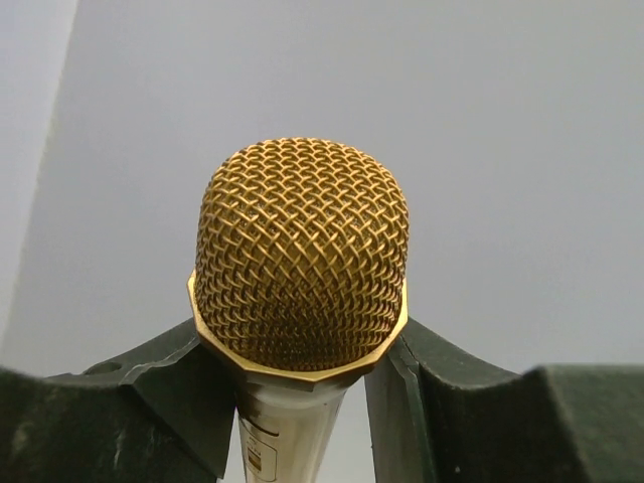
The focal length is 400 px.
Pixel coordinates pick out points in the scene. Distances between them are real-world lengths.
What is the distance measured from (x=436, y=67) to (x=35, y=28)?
41.2 centimetres

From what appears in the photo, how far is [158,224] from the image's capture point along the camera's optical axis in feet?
1.705

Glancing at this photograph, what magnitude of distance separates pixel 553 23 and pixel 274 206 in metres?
0.457

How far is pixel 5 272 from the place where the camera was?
0.498 meters

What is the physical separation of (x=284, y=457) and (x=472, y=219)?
0.407 meters

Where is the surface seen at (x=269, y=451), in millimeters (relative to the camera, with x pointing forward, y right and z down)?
(115, -16, 60)

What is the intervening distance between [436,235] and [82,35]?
462 millimetres

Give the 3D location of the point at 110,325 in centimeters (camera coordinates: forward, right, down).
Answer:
(55.5, -30.4, 11.2)

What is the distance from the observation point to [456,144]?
0.438m

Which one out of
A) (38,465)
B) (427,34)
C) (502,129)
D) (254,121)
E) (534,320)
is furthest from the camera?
(534,320)

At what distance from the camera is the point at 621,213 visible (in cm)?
45.4

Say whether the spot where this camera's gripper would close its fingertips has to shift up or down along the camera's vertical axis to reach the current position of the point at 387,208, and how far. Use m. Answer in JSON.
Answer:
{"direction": "up", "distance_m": 0.026}

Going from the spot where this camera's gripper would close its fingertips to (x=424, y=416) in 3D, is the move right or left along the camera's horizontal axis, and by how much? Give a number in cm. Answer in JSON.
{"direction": "right", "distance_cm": 2.1}

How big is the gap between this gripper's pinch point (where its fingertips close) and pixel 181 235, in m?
0.422

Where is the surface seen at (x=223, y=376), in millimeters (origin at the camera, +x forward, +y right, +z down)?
(103, -26, 34)

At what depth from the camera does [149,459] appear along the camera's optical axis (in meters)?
0.064

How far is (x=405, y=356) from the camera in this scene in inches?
3.21

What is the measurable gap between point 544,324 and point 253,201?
1.781ft

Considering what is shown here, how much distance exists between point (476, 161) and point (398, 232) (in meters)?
0.408

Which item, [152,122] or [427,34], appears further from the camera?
[152,122]

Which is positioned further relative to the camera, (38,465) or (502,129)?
(502,129)

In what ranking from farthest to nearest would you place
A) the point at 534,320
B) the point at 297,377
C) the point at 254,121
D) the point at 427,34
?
1. the point at 534,320
2. the point at 254,121
3. the point at 427,34
4. the point at 297,377

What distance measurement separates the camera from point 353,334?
78 mm

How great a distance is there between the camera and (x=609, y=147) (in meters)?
0.428

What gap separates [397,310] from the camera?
0.092 metres

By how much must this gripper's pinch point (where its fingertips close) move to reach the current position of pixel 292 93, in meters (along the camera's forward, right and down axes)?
(0.294, -0.030, -0.191)
